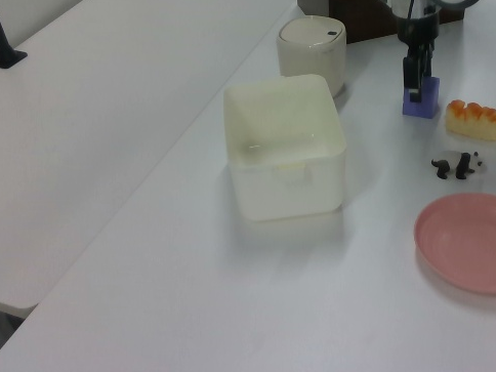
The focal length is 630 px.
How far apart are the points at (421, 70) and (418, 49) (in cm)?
4.1
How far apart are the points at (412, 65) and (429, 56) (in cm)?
11.6
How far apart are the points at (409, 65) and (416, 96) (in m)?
0.076
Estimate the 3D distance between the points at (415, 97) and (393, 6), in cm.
17.5
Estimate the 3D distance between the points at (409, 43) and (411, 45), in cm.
0.5
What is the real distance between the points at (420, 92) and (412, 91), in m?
0.016
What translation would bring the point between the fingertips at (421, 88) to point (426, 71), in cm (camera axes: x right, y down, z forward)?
1.5, -3.6, 2.4
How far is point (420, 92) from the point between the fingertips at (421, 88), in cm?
5.6
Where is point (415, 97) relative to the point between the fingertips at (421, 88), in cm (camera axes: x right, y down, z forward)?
-2.2, 2.0, -5.1
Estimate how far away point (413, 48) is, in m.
1.115
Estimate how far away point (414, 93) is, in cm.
114.9
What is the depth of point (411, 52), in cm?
112.2
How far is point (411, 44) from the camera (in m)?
1.112
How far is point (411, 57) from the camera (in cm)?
110.6
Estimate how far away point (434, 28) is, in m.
1.098
